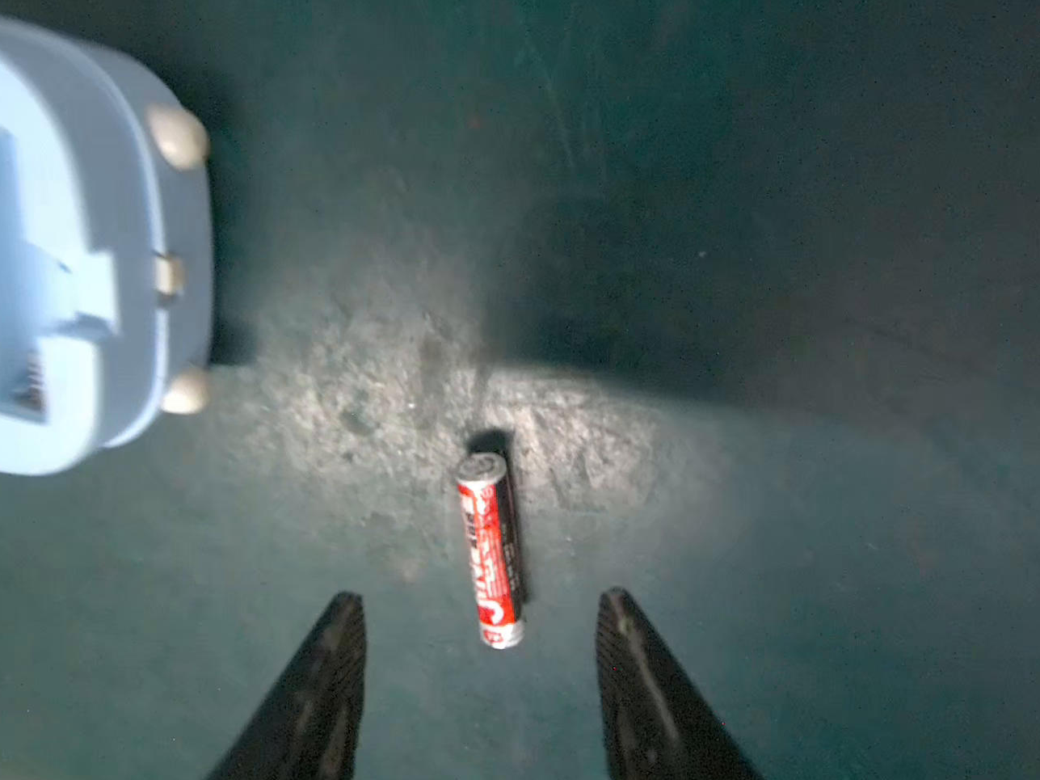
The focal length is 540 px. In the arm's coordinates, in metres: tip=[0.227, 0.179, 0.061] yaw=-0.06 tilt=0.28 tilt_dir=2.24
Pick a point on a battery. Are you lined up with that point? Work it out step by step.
Battery: pixel (488, 550)
Spot straight below the gripper: (502, 484)
Error right in the picture: about -0.003 m
Error up in the picture: about -0.017 m
Picture right, in the arm's axes = (cos(yaw), sin(yaw)) = (cos(-0.06), sin(-0.06)) = (0.998, -0.060)
Picture up, in the arm's axes = (-sin(yaw), cos(yaw)) = (0.060, 0.998)
Move = error right * picture right + error up * picture up = -0.003 * (0.998, -0.060) + (-0.017) * (0.060, 0.998) = (-0.004, -0.017) m
Target = tip + move = (0.227, 0.179) + (-0.004, -0.017) = (0.223, 0.162) m
Length of the move = sqrt((-0.004)^2 + (-0.017)^2) = 0.017 m
Lined up (within 0.02 m)? 0.017 < 0.02, so yes
